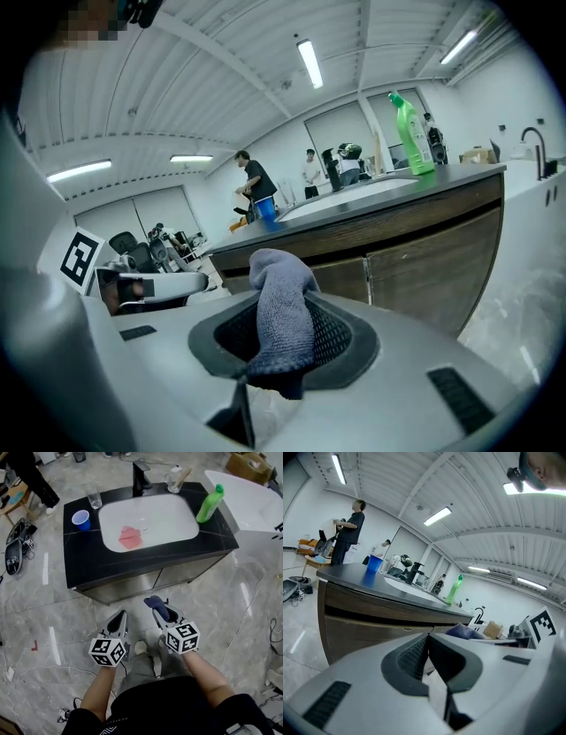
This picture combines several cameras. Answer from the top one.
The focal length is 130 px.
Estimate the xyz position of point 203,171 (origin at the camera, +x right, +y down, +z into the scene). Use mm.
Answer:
(-3045, -2092, 4437)

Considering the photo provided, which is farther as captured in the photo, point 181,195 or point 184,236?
point 181,195

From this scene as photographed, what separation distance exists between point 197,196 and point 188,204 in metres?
0.423

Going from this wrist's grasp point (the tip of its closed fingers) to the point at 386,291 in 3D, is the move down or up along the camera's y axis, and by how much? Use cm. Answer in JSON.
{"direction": "down", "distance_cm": 9.0}

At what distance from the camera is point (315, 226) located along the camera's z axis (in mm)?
237

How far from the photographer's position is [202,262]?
3.271 meters

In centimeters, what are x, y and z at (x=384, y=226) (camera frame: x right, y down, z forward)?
(16.7, 0.1, 19.3)

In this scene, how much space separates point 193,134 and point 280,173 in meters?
2.428

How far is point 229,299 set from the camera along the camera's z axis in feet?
0.261

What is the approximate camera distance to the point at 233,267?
334mm

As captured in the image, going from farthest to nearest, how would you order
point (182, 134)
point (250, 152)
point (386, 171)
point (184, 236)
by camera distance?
point (250, 152), point (184, 236), point (386, 171), point (182, 134)

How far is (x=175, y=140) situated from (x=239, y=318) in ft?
11.335

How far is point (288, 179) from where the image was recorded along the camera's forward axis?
3689 millimetres

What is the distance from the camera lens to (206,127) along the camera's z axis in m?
2.285

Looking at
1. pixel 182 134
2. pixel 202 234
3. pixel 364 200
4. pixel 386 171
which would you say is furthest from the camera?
pixel 202 234

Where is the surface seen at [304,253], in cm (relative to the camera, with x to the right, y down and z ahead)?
(4.0, 5.5, 25.6)

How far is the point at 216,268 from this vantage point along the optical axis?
0.363 metres

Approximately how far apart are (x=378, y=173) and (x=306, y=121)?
3681 mm

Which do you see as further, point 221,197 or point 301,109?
point 221,197

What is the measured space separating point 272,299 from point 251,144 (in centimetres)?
452.8

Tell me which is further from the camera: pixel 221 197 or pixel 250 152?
pixel 221 197

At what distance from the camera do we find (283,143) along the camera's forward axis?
11.204ft

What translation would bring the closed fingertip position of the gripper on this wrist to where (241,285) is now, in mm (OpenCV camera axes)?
(-112, 116, 243)

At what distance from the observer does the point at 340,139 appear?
295.8cm

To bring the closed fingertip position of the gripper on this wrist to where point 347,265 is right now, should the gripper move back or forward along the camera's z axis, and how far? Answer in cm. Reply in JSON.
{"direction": "forward", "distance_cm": 13.4}

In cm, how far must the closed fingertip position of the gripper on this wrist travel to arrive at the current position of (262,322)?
3.4

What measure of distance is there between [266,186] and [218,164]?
344.7 cm
